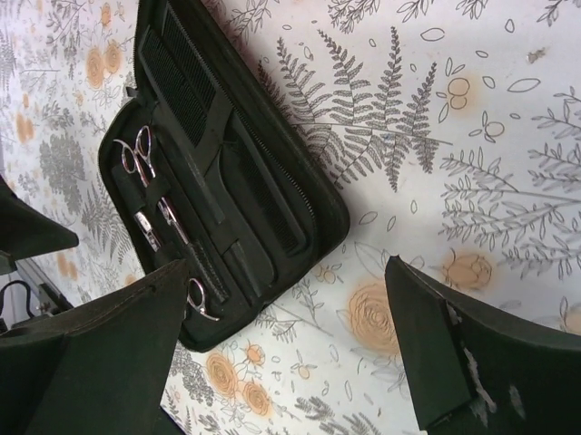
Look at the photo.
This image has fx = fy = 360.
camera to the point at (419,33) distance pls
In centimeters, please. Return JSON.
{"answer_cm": 16.1}
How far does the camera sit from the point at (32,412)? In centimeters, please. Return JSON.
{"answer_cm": 6.2}
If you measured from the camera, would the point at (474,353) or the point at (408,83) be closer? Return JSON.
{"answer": "point at (474,353)"}
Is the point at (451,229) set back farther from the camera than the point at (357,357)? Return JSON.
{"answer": false}
